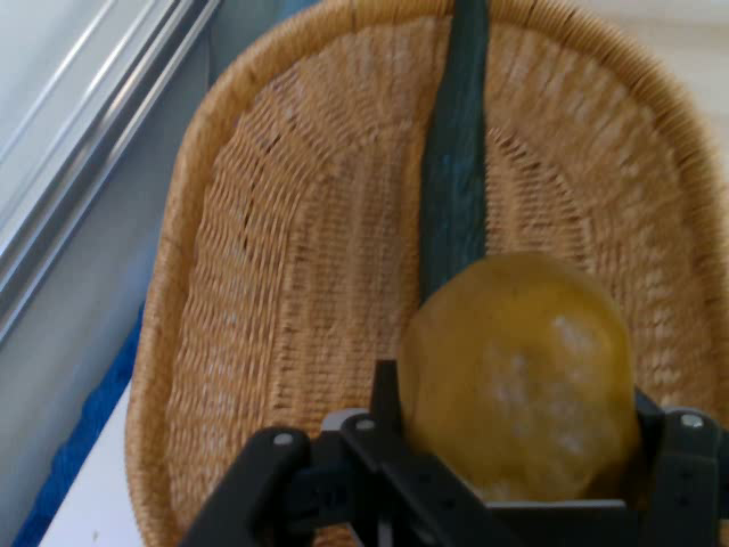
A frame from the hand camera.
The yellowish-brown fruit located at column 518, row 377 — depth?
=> The z-distance from the camera to the yellowish-brown fruit located at column 518, row 377 is 13.7 centimeters.
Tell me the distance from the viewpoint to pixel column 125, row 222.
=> Pixel column 125, row 222 sits 56.8 centimeters from the camera.
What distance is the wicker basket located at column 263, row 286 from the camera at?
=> Seen from the camera, the wicker basket located at column 263, row 286 lies at a depth of 37.3 centimeters.
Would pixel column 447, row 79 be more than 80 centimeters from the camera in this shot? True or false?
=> false
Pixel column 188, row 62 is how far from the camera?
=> The camera sees pixel column 188, row 62 at a depth of 56.2 centimeters.
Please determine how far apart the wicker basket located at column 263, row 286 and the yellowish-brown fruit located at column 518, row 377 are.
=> From the wicker basket located at column 263, row 286 to the yellowish-brown fruit located at column 518, row 377 it is 25.2 centimeters.
